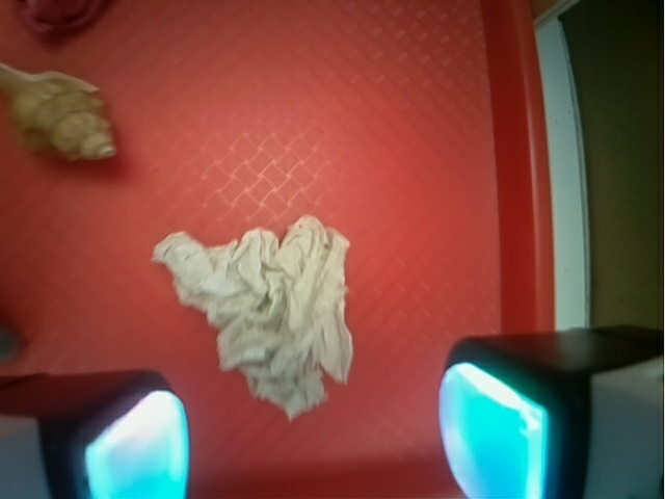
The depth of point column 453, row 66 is 15.7 cm.
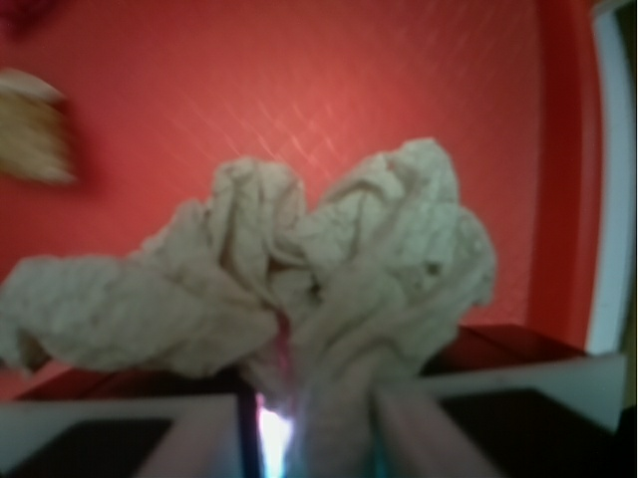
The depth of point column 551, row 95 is 11.8 cm.
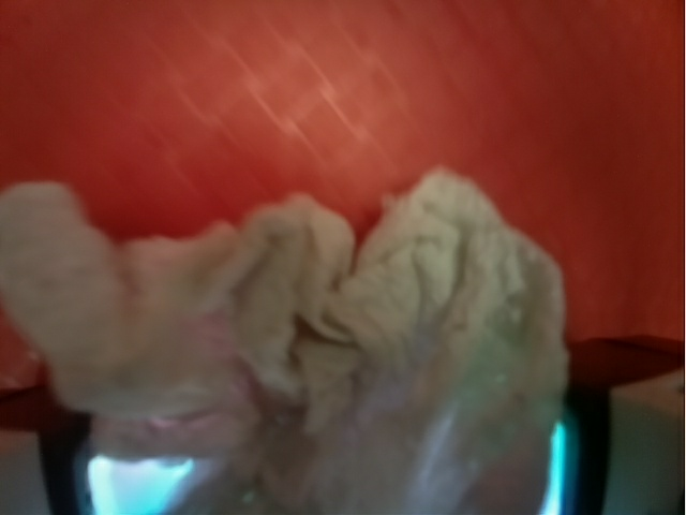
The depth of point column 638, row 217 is 7.4 cm.
